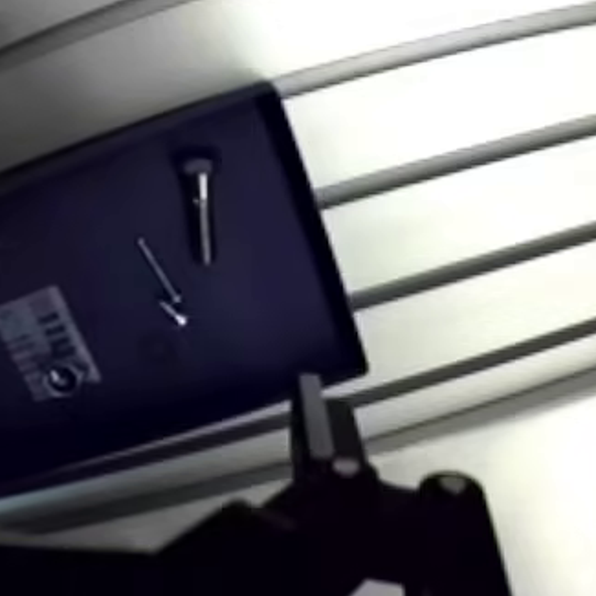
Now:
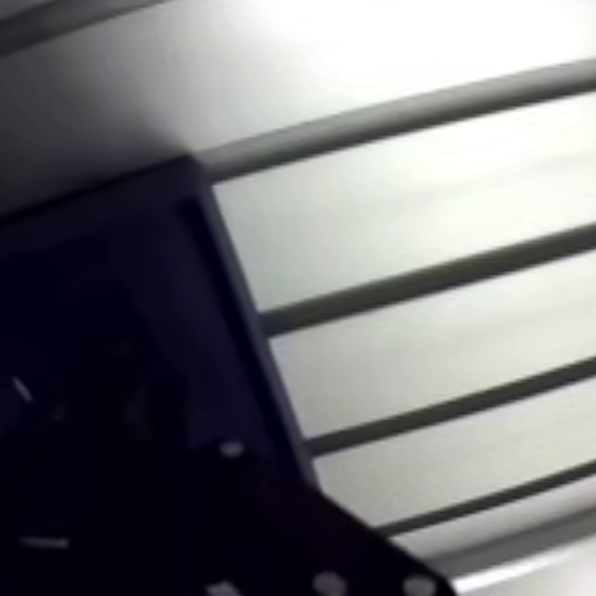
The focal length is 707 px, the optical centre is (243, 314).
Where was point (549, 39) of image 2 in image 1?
[502, 2]
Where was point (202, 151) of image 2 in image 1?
[274, 78]
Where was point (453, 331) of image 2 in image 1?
[454, 207]
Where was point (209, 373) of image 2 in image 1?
[285, 233]
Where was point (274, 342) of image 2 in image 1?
[325, 213]
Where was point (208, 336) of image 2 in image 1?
[284, 204]
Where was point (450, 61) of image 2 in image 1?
[437, 18]
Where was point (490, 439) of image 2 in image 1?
[489, 299]
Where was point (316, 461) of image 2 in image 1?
[359, 314]
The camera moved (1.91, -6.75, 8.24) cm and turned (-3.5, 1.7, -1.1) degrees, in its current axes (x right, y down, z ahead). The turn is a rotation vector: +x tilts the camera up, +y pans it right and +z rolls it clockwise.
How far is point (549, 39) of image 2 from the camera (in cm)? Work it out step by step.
In image 1: (502, 2)
Lens distortion: too large to triangulate
Depth ≈ 16.5 cm
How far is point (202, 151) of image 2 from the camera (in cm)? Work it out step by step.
In image 1: (274, 78)
Lens distortion: too large to triangulate
Depth ≈ 17.8 cm
